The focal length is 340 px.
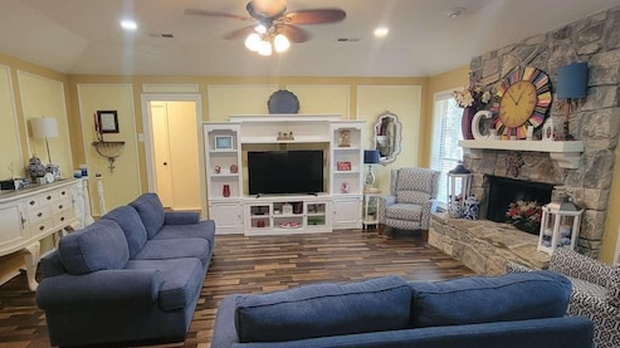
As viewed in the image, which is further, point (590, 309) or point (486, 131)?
point (486, 131)

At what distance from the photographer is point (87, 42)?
4.32 meters

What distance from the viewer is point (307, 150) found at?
5.64 m

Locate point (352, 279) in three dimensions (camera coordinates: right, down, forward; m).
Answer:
(0.47, 1.17, 3.69)

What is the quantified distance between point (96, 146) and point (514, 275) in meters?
5.85

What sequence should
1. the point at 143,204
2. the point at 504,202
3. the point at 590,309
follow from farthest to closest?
1. the point at 504,202
2. the point at 143,204
3. the point at 590,309

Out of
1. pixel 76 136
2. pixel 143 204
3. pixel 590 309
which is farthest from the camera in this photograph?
pixel 76 136

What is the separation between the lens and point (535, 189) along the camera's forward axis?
13.1 ft

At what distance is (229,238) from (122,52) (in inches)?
120

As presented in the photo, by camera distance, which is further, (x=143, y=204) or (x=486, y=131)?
(x=486, y=131)

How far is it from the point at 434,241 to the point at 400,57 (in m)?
2.78

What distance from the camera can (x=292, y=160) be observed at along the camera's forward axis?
5.43 m

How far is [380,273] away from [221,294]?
179 cm

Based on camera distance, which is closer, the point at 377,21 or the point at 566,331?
the point at 566,331

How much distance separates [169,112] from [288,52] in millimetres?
3007

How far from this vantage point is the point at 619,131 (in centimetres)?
301

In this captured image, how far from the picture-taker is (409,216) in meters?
5.07

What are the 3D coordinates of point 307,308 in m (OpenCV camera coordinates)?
(-0.01, 0.58, 1.41)

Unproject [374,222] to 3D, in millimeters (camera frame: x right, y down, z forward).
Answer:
(1062, 833, 5673)

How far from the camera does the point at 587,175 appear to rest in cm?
317

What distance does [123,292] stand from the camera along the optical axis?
7.52ft

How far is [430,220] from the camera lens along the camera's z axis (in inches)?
194

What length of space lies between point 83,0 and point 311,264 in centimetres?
357
